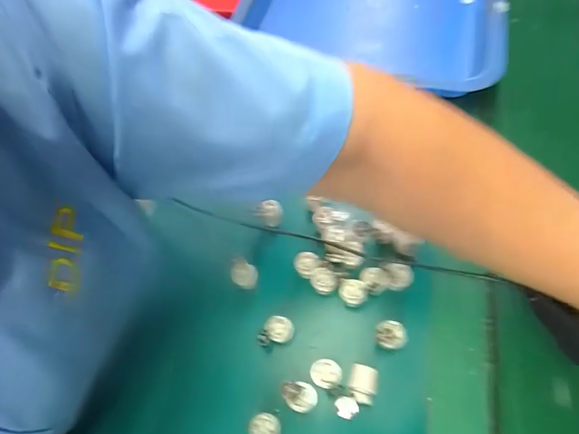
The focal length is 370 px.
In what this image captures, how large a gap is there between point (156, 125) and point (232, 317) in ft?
0.912

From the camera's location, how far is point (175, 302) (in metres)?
0.400

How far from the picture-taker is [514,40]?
0.540 m

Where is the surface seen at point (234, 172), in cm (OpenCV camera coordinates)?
(-3.1, -2.6, 21.1)

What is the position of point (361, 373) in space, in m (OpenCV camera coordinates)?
(0.058, 0.127, 0.301)

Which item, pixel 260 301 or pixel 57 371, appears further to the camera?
pixel 260 301

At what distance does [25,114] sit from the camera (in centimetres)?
14.8

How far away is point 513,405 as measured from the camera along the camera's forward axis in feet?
1.030

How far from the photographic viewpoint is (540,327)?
32.3 centimetres

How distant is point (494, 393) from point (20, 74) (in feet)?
1.215

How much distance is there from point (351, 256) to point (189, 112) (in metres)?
0.210

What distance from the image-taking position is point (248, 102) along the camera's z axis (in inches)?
7.28

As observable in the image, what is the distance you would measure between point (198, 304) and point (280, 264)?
100 mm

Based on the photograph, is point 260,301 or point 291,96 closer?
point 291,96

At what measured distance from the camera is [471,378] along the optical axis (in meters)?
0.309

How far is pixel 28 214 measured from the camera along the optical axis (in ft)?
0.605

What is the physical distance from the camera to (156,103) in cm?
17.3

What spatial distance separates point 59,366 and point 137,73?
0.567 ft

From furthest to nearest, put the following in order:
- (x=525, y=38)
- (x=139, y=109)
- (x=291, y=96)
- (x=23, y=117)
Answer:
(x=525, y=38) > (x=291, y=96) > (x=139, y=109) > (x=23, y=117)

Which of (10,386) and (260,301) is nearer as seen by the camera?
(10,386)

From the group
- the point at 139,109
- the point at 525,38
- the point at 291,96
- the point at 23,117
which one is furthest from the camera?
the point at 525,38

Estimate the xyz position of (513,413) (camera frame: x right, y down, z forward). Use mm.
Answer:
(189, 166, 312)
